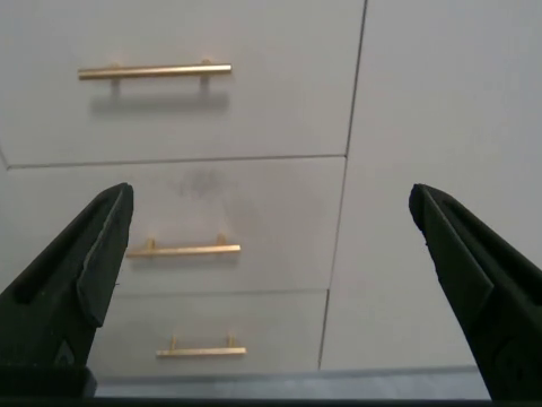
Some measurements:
Input: At what distance from the camera does point 267,366 appear? I need it in m. Tell me briefly.
Output: 0.725 m from the camera.
Input: What's the depth to point 466,66? I need it in m. Tell me briefly.
Output: Approximately 0.410 m.
Input: Tell me if point 438,135 is nearer to the camera than 0.19 m. (Y/N)
Output: N
Input: I'd like to know the distance between point 267,366 and point 466,66. I need it in m. Tell me briefly.
Output: It's about 0.605 m.
Input: Point 438,135 from point 434,361, distance? I need it in m. Tell me briefly.
Output: That's roughly 0.529 m.
Input: closest to cam between point 379,334 and point 62,52? Tell me briefly.
Output: It's point 62,52.
Input: Depth-wise, which is further back, point 379,46 or point 434,361? Tell me briefly.
Output: My answer is point 434,361.
